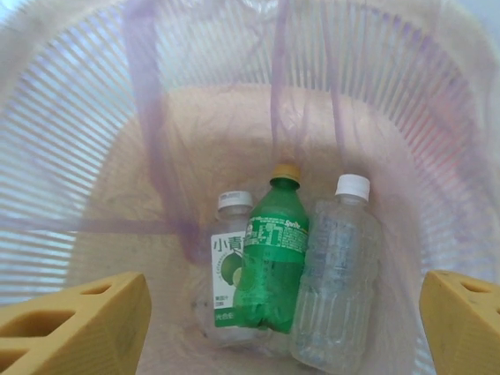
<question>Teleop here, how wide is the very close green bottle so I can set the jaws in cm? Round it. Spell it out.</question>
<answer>six centimetres</answer>
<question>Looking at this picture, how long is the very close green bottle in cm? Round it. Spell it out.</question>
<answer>sixteen centimetres</answer>
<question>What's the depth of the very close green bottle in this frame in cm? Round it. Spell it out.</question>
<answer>thirty-one centimetres</answer>
